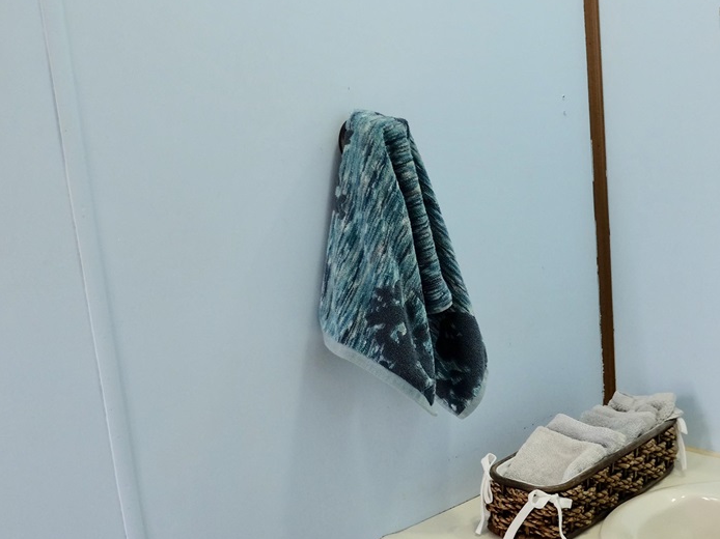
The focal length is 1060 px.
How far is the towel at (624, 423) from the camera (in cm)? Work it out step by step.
Endpoints: (580, 416), (656, 425)
Physical size ≈ 11.9 cm
Apparent size = √((656 − 580)² + (425 − 416)²) = 77 px
Distance from the camera = focal length × physical size / apparent size = 1060 × 11.9 / 77 = 163.8 cm
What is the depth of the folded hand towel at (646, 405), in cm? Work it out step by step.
Endpoints: (608, 406), (675, 408)
Physical size ≈ 10.9 cm
Apparent size = √((675 − 608)² + (408 − 406)²) = 67 px
Distance from the camera = focal length × physical size / apparent size = 1060 × 10.9 / 67 = 172.4 cm
